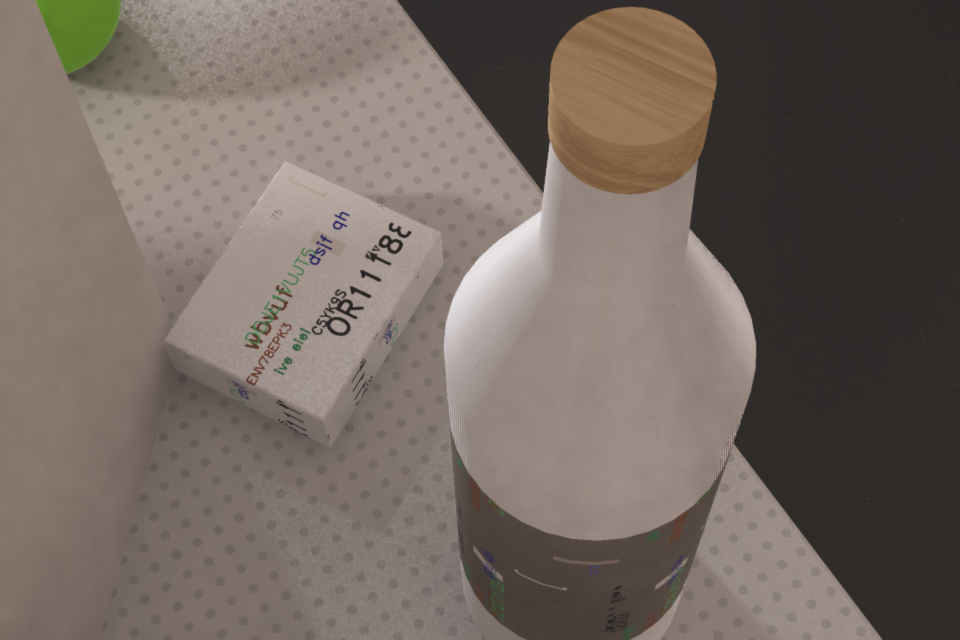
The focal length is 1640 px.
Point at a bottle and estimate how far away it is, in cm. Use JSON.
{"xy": [598, 354], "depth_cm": 35.4}
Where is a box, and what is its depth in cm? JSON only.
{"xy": [306, 302], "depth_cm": 58.3}
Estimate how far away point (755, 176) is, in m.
1.497
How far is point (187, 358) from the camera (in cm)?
58.1
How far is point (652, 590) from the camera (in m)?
0.472
